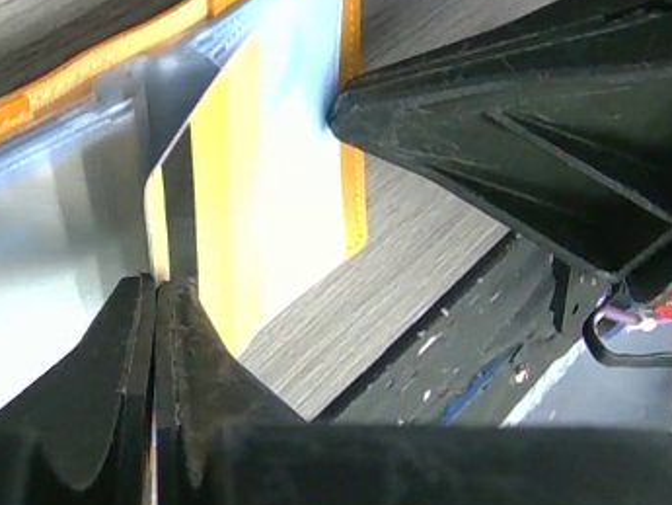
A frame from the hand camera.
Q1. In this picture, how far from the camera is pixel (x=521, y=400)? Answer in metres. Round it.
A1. 0.43 metres

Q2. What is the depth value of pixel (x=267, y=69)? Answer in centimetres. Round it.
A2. 18 centimetres

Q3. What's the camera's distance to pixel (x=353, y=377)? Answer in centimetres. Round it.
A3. 30 centimetres

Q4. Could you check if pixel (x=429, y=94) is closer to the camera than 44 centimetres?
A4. Yes

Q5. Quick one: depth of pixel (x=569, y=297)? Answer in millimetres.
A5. 413 millimetres

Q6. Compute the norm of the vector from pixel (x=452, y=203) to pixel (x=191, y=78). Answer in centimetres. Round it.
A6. 15 centimetres

